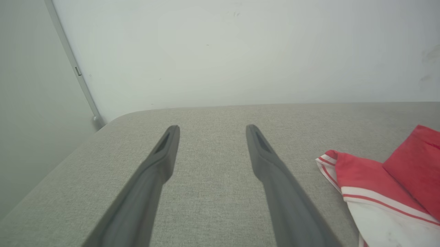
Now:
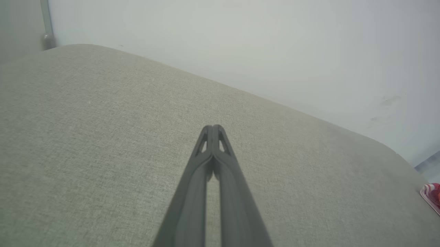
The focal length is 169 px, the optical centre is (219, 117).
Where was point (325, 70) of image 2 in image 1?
[342, 52]
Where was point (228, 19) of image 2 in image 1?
[229, 48]
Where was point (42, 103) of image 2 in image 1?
[107, 173]
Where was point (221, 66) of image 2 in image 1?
[238, 89]
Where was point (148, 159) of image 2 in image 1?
[197, 196]
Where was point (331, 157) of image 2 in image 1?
[381, 140]
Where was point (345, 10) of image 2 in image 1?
out of view
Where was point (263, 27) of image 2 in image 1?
[263, 41]
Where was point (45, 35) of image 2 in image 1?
[94, 118]
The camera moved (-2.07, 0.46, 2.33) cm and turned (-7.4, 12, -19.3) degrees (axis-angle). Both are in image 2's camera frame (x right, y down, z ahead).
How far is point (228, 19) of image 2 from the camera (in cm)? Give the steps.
Same point in image 1: (229, 48)
Lens distortion: small
With the camera's turn undone = (229, 48) rotated by (7.4, -12, 19.3) degrees = (221, 23)
Shift in x = 221 - 228 = -7 px, too small to triangulate
Depth ≈ 57.2 cm
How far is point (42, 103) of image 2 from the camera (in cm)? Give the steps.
Same point in image 1: (107, 173)
Lens distortion: too large to triangulate
Depth ≈ 22.2 cm
